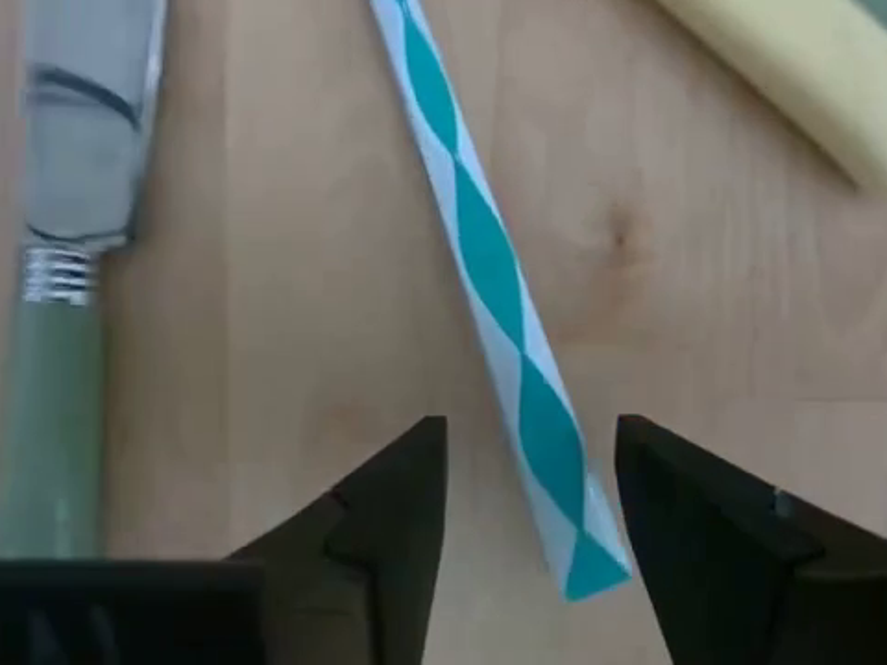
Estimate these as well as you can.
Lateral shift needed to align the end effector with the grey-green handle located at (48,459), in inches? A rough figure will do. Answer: 3 left
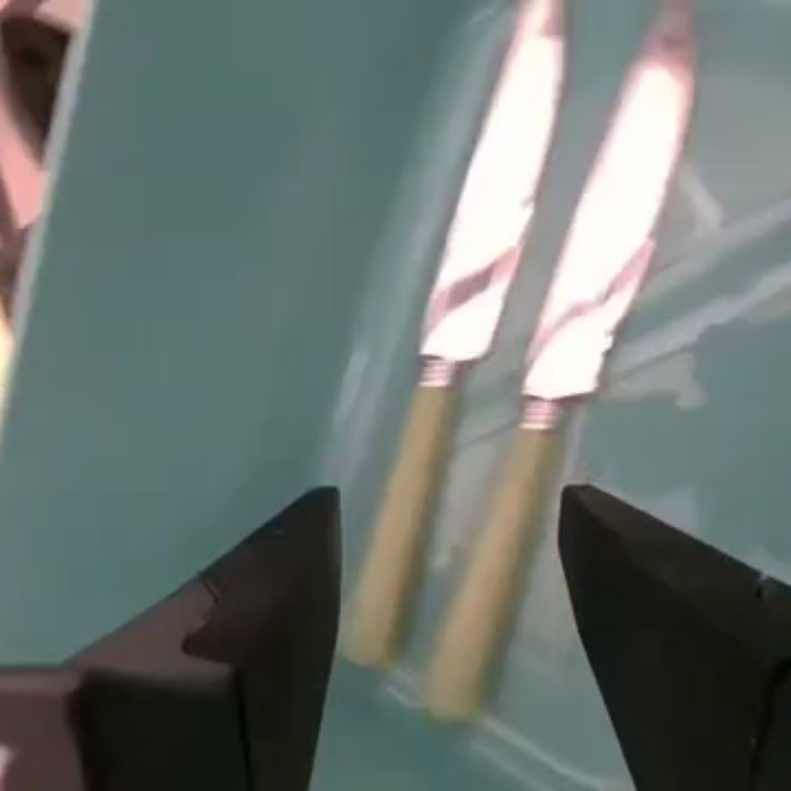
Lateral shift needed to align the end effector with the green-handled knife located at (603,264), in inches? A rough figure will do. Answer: 2 right
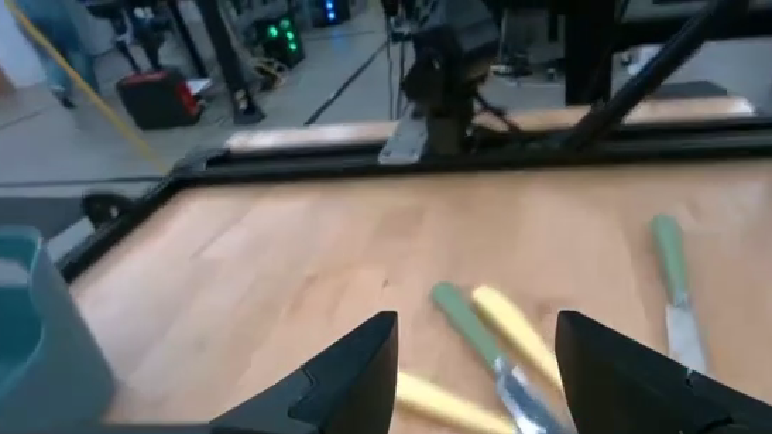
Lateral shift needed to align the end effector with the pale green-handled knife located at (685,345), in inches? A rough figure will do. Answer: 6 right
